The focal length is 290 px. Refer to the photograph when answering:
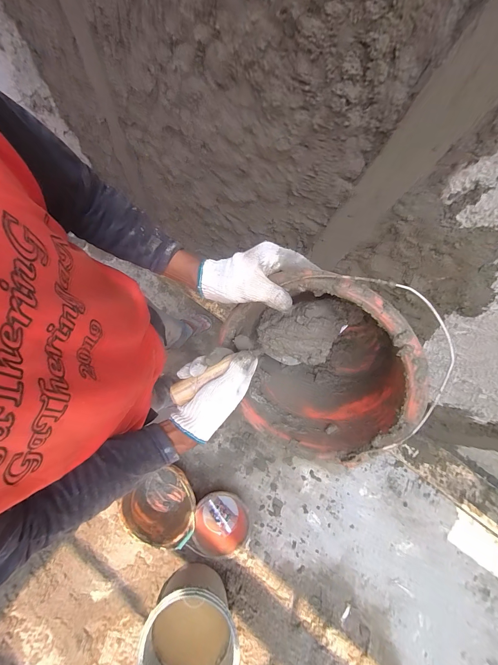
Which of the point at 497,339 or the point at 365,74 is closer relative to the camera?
the point at 365,74

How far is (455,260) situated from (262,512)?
4.009 feet

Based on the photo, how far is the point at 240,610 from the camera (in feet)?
3.801

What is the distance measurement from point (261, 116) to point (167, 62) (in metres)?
0.272

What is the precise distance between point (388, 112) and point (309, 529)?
1.467m

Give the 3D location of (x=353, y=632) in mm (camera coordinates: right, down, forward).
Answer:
(402, 1176, 1192)

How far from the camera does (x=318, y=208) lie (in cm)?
75.9

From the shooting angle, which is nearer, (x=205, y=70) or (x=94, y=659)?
(x=205, y=70)

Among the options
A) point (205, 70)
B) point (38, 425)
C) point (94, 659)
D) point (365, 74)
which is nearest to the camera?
point (38, 425)

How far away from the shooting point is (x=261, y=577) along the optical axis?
4.019ft

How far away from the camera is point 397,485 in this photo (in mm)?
1377

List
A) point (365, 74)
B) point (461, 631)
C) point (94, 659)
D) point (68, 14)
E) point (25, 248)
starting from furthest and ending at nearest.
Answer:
1. point (461, 631)
2. point (94, 659)
3. point (68, 14)
4. point (365, 74)
5. point (25, 248)

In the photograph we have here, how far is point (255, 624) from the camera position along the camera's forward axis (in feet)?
3.733

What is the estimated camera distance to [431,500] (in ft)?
4.490

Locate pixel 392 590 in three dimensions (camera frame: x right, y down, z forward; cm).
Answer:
(58.4, 106.6, 126.8)

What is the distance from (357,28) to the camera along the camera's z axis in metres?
0.438

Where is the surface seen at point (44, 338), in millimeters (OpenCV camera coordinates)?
(-185, 5, 248)

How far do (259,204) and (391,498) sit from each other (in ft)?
4.469

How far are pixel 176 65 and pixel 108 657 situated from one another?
1939mm

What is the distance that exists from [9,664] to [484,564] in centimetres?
193.7

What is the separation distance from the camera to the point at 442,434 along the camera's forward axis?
53.42 inches

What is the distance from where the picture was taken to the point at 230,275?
0.387 metres

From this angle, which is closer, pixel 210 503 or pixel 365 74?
pixel 365 74
